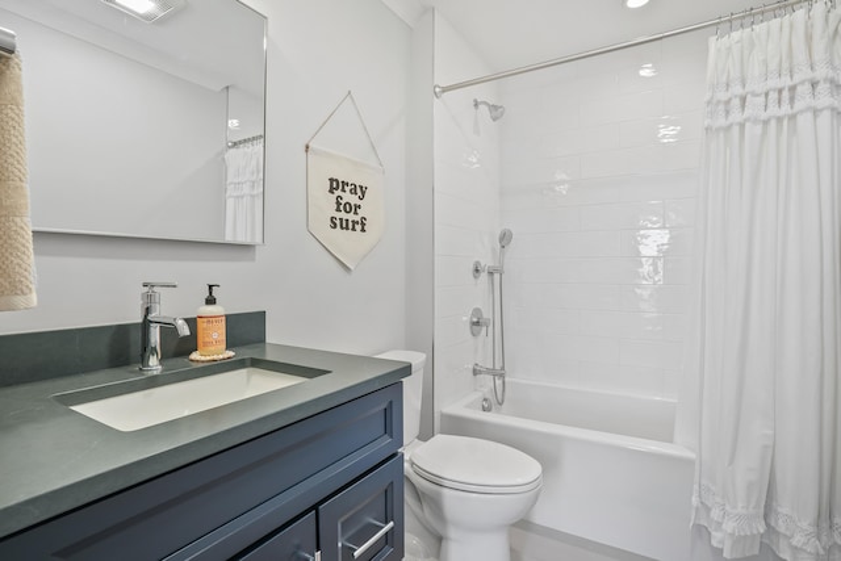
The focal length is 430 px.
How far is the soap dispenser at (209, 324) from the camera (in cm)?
112.1
